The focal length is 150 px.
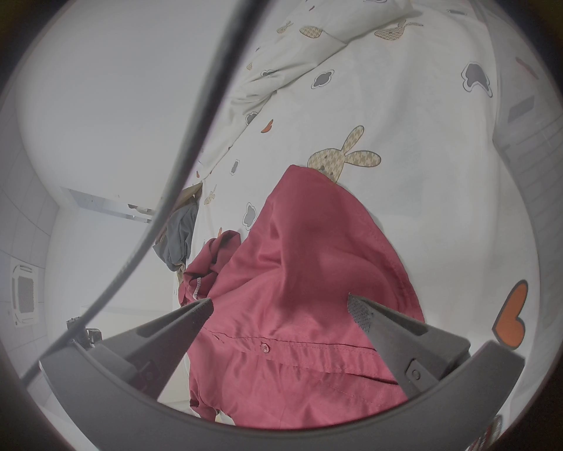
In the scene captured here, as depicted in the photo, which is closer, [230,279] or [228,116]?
[230,279]

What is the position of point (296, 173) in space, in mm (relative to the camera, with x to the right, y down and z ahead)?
(17, -58, 163)

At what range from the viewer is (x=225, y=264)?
0.214m

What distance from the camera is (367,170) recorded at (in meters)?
0.117

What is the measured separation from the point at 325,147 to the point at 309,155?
0.075 feet

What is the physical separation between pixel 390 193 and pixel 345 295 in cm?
8.4

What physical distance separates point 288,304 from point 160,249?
2.343 feet

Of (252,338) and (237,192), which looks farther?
(237,192)

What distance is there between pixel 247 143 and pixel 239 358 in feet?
1.463

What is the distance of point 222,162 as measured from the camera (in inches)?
19.69

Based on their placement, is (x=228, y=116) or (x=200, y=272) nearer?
(x=200, y=272)

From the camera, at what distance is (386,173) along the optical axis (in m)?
0.104

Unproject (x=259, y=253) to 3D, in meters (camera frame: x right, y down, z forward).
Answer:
(-0.026, 0.033, 0.176)

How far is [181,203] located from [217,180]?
26.5 cm

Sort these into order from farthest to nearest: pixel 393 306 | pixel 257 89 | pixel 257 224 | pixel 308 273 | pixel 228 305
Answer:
pixel 257 89 > pixel 257 224 > pixel 228 305 > pixel 308 273 > pixel 393 306

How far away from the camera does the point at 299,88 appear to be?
8.94 inches

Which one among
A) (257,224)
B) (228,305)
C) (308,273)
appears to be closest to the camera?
(308,273)

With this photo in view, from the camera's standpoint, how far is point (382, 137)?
10.9 cm

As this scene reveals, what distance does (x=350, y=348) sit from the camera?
90 mm

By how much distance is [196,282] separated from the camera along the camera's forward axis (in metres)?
0.189

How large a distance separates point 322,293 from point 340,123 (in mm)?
176

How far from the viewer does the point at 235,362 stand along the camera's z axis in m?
0.198

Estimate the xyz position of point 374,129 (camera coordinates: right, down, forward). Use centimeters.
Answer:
(8.9, -9.2, 11.5)
